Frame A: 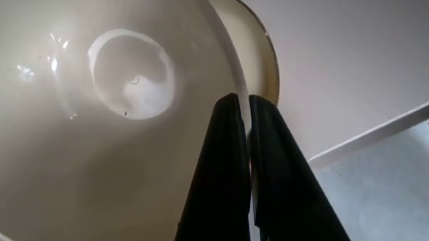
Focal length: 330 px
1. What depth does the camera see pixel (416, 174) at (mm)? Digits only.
526
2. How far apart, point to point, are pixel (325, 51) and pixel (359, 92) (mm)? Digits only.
40
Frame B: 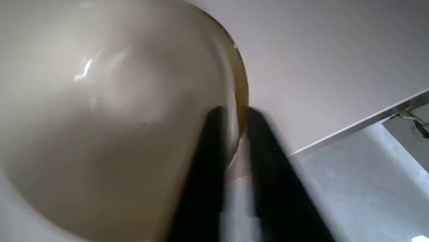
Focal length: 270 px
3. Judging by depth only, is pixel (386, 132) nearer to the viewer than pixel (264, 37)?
No.
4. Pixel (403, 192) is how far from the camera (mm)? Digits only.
496
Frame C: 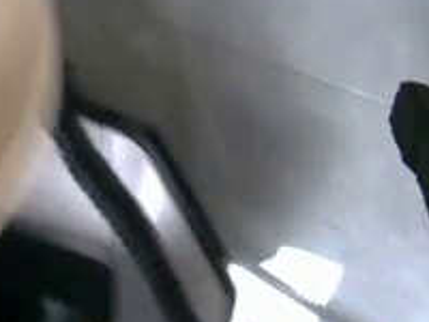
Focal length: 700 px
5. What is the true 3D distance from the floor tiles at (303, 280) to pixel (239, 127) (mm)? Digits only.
178
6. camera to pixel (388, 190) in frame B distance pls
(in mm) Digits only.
505
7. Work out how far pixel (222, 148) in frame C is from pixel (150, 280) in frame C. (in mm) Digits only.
252
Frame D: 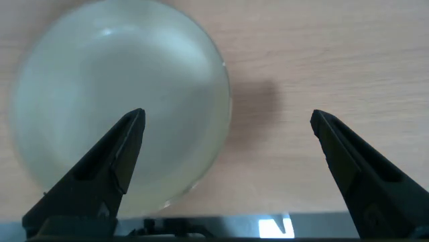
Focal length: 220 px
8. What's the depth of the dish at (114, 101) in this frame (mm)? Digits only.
182
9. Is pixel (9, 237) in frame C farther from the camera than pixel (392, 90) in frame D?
Yes.
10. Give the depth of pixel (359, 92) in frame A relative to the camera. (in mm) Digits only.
242
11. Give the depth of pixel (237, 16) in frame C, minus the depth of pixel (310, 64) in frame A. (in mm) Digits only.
455
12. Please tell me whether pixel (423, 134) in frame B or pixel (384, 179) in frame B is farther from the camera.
pixel (384, 179) in frame B
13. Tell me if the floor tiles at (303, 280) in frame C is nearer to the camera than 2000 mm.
Yes.
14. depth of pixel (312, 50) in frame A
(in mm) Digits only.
251
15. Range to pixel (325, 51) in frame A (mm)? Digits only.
249
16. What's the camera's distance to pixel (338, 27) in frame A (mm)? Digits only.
248
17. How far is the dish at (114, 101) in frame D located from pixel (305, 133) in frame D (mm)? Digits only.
157
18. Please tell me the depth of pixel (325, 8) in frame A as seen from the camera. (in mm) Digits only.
250
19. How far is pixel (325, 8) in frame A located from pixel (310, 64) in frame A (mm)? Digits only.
45
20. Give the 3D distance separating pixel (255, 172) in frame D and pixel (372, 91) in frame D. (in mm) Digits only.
114
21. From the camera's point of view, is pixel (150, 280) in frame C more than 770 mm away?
No.
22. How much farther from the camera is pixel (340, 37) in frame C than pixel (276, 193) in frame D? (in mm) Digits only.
543
